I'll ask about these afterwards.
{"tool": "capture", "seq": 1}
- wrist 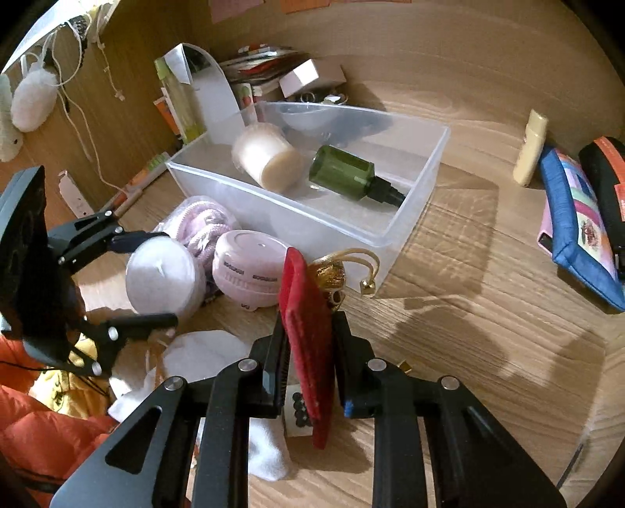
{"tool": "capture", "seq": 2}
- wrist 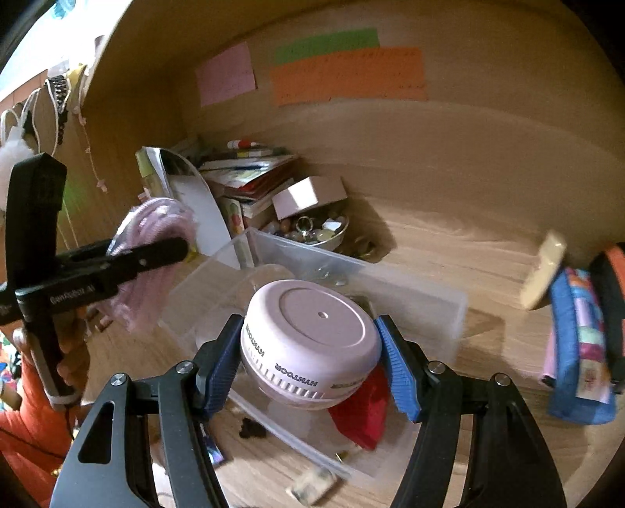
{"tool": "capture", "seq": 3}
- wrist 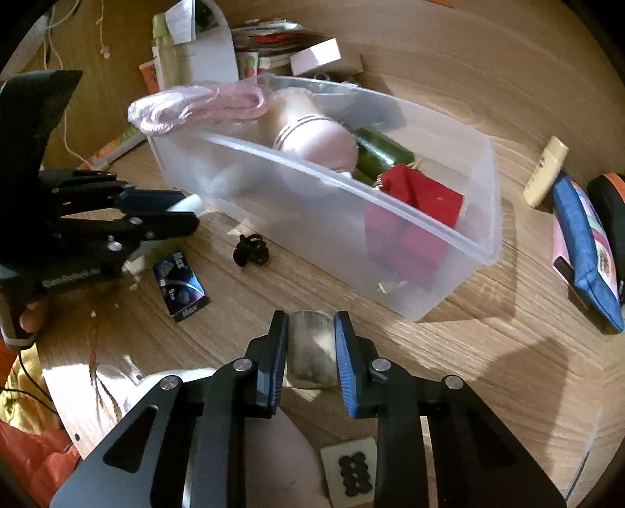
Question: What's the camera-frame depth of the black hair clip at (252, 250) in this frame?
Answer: About 0.149 metres from the camera.

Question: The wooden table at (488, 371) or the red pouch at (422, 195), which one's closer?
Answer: The wooden table, I think.

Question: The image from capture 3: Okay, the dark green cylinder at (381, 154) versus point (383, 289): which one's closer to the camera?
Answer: Going with point (383, 289).

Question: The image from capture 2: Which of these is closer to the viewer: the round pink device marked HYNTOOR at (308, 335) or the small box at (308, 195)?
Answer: Pretty sure it's the round pink device marked HYNTOOR.

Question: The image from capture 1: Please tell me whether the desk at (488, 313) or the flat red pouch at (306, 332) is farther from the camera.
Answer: The more distant is the desk.

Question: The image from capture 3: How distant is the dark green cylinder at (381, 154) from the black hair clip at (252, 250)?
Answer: Close to 0.126 metres.

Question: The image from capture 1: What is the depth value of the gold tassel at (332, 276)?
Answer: It's roughly 0.113 metres from the lens.

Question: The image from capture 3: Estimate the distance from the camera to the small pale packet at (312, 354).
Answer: Its depth is about 0.108 metres.

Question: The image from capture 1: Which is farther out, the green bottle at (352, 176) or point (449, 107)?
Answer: Point (449, 107), by depth.

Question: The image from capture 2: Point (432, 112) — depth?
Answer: Point (432, 112) sits about 0.200 metres away.

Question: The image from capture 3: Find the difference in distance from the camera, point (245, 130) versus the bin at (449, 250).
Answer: It's 0.092 metres deeper.

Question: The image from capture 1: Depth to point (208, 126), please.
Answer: The depth is 0.382 metres.

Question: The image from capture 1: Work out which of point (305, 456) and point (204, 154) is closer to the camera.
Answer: Closer: point (305, 456)

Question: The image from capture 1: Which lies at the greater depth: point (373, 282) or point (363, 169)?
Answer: Point (363, 169) is farther.

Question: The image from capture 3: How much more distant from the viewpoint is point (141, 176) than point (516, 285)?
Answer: It's 0.089 metres farther away.

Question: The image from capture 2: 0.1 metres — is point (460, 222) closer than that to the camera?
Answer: no

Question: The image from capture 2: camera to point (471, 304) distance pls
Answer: Roughly 0.239 metres.

